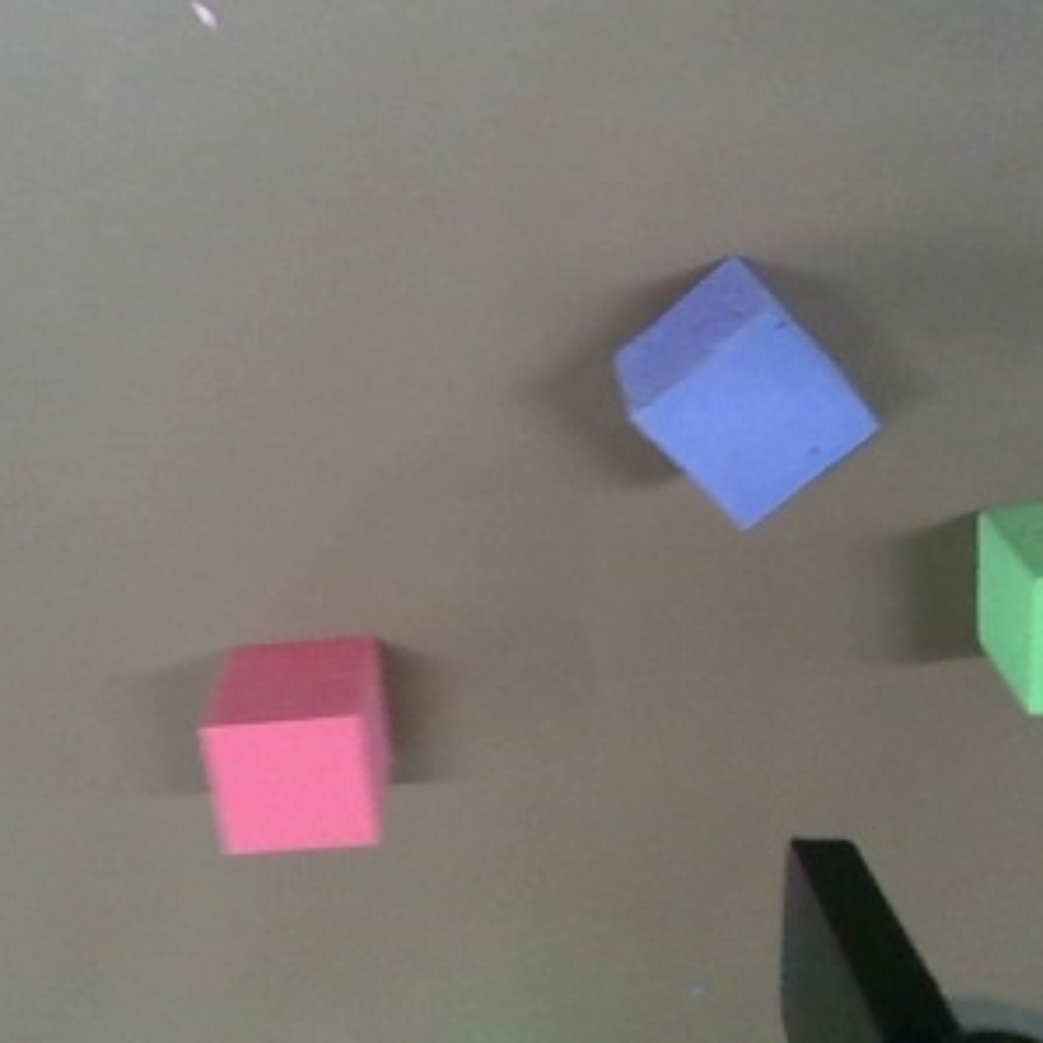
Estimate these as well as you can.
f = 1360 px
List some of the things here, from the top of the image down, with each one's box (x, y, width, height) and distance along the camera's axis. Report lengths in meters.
1. blue cube: [616, 259, 262, 269]; 0.457 m
2. pink cube: [200, 637, 188, 217]; 0.512 m

